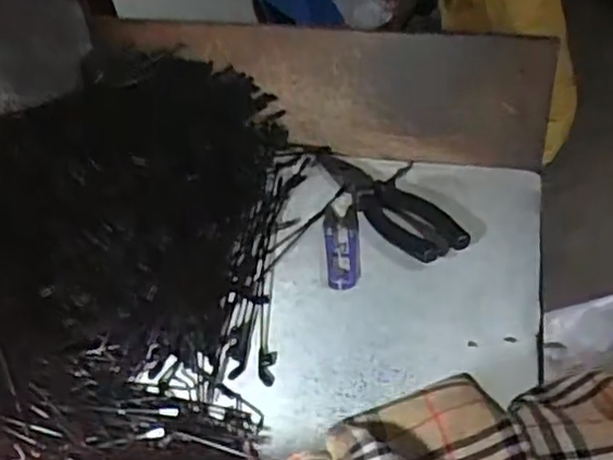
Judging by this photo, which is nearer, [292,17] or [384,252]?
[384,252]

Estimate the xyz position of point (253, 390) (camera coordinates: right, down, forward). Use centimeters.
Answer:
(-3.0, 9.2, 41.9)

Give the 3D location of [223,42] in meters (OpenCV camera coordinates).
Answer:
(-0.070, -0.157, 0.612)

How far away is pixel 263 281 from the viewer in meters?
0.50

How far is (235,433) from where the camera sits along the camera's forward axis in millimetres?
391

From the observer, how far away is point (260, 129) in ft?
2.11

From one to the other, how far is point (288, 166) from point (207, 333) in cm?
20.6

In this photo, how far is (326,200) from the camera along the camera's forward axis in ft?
1.91

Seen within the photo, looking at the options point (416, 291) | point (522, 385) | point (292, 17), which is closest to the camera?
point (522, 385)

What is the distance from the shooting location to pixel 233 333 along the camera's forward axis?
0.45 m

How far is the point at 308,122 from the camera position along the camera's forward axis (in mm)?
643

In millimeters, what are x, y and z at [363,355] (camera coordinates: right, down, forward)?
(35, 76, 441)

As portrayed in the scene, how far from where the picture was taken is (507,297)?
1.552 ft

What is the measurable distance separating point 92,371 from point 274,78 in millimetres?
308

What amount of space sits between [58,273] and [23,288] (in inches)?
0.82

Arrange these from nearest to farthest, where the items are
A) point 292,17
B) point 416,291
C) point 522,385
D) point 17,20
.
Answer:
1. point 522,385
2. point 416,291
3. point 17,20
4. point 292,17

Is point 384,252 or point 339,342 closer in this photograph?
point 339,342

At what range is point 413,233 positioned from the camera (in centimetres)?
52.9

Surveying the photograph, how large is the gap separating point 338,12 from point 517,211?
6.204ft

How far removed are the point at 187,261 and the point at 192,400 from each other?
102 millimetres

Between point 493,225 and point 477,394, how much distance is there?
0.27 m

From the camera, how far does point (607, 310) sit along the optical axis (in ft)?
2.43

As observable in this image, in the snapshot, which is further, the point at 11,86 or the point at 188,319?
the point at 11,86
